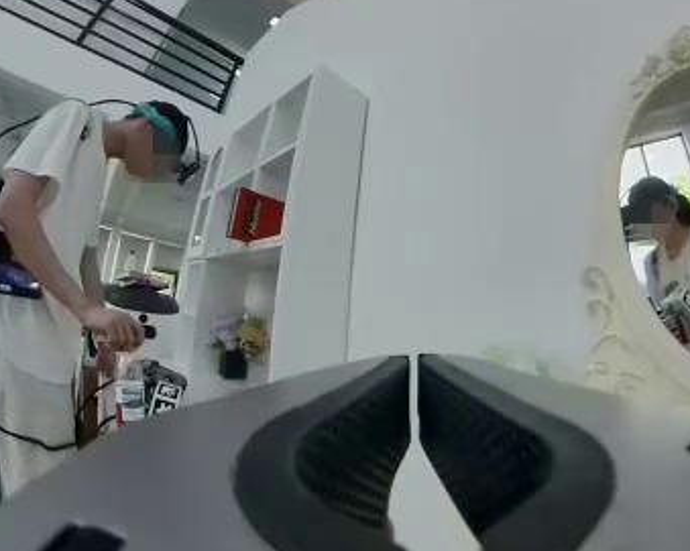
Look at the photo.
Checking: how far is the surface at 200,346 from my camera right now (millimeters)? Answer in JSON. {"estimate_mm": 1335}
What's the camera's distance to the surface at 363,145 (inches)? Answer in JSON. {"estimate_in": 41.4}
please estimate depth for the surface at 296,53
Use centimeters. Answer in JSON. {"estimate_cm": 176.3}
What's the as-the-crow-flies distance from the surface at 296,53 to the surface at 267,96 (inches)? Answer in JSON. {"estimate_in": 14.6}
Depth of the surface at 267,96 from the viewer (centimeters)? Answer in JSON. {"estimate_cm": 196.3}
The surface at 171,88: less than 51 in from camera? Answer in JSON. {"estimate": false}
